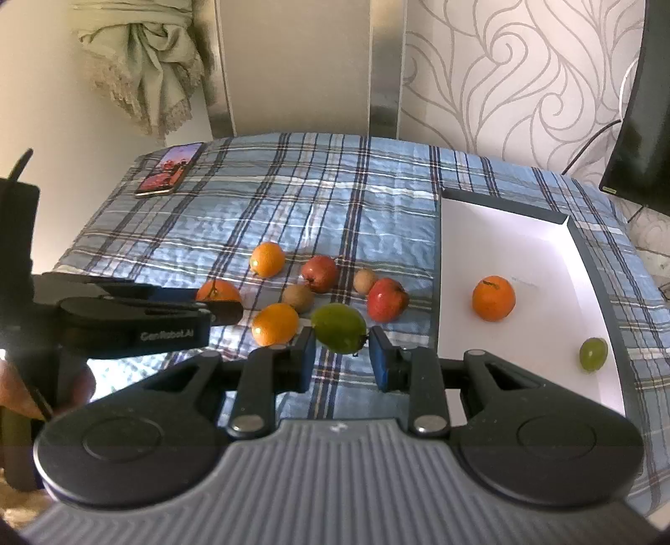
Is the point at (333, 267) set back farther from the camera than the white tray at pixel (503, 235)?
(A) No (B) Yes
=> A
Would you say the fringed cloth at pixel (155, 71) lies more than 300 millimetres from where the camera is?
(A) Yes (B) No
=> A
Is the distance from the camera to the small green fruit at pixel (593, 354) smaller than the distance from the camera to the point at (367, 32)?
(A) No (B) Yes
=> B
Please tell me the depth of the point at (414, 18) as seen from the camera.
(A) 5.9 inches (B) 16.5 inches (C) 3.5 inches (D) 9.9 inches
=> B
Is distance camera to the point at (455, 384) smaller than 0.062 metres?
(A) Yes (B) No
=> B
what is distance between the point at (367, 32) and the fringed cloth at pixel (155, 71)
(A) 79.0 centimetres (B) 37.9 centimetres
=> B
